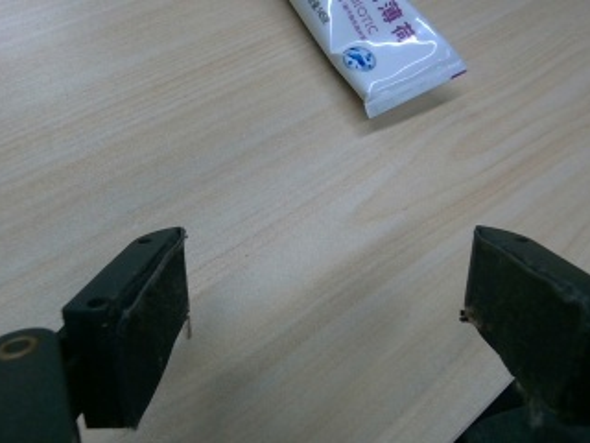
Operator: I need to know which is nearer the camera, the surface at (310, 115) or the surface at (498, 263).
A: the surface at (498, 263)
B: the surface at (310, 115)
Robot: A: the surface at (498, 263)
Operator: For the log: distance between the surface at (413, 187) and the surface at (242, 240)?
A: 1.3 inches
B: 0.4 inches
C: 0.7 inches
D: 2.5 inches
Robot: D: 2.5 inches
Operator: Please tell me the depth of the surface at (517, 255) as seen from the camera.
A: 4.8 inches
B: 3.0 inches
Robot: B: 3.0 inches
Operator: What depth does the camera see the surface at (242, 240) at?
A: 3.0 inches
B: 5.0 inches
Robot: B: 5.0 inches
